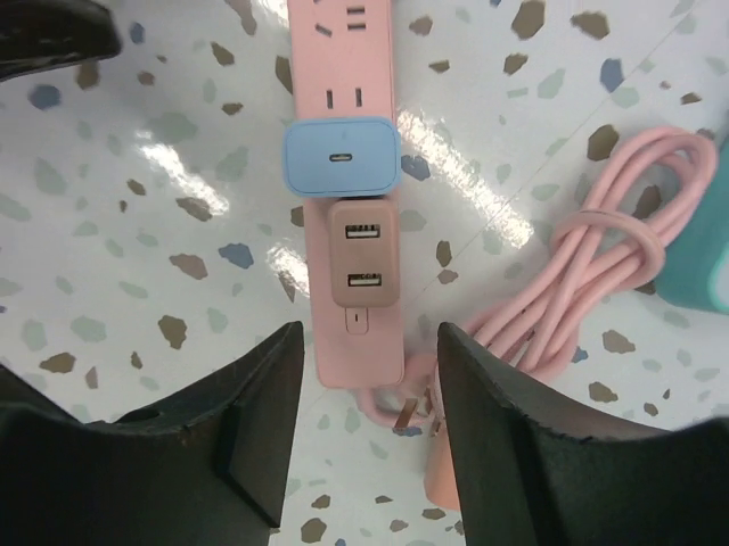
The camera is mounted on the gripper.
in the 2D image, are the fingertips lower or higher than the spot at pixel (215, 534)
Higher
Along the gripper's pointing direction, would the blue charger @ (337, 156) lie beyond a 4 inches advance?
No
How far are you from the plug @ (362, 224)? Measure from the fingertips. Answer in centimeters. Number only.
4.0
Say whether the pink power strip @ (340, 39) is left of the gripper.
Yes
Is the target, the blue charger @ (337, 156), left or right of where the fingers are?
left
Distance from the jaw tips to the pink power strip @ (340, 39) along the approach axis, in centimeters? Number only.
11.9
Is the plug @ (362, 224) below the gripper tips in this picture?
No
